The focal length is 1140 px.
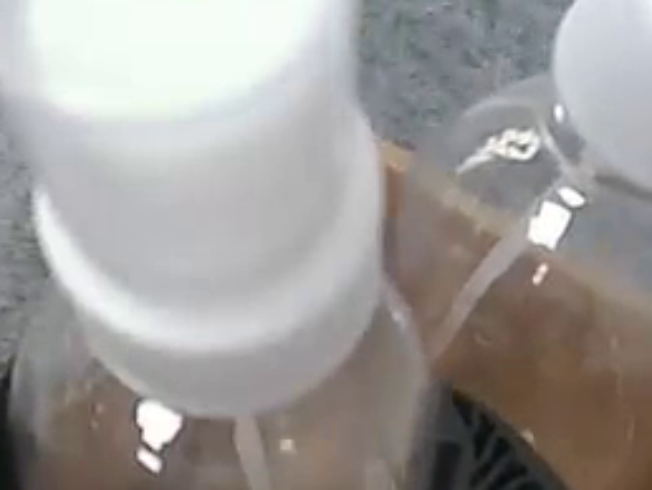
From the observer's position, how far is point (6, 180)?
23.8 cm

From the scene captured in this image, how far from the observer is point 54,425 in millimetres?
111

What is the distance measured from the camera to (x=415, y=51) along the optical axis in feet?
0.914

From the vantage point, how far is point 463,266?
139 millimetres

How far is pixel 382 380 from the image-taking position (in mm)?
110

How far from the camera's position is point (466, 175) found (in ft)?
0.450

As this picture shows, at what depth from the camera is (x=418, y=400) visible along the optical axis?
11.8 centimetres

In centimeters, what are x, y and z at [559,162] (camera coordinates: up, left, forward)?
(0.9, -2.5, 12.6)

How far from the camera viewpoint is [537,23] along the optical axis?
0.945 ft

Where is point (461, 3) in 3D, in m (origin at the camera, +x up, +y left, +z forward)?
(0.061, -0.034, 0.288)

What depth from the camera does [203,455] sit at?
0.100 meters
